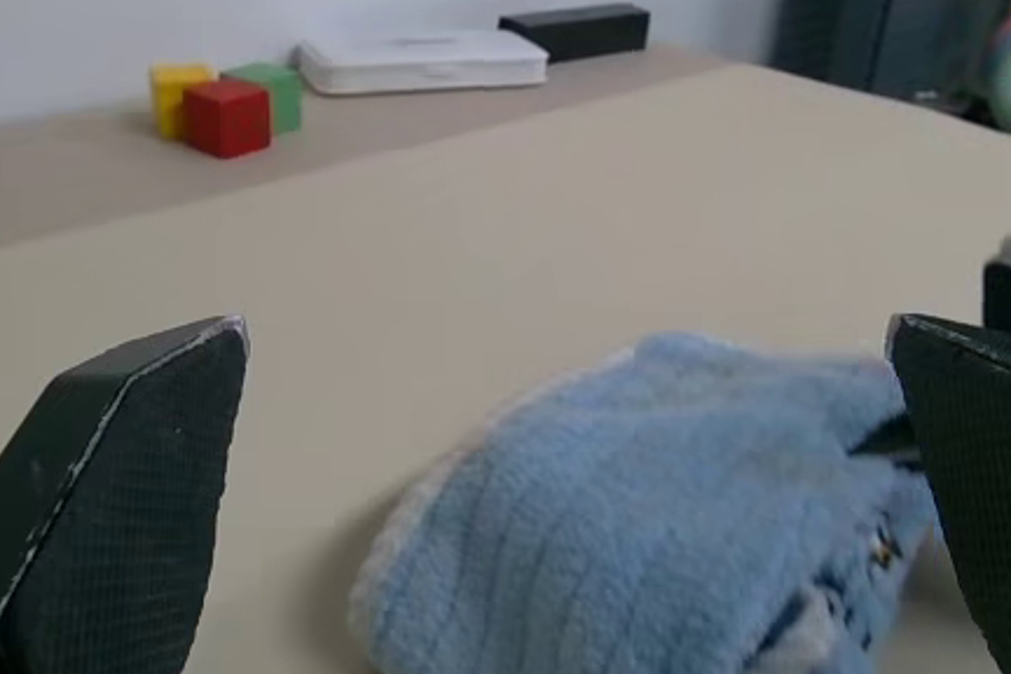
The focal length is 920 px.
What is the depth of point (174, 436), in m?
0.08
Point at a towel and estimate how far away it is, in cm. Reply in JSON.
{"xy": [637, 590], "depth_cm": 19.7}
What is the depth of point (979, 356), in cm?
8.4
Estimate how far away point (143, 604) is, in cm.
7.3
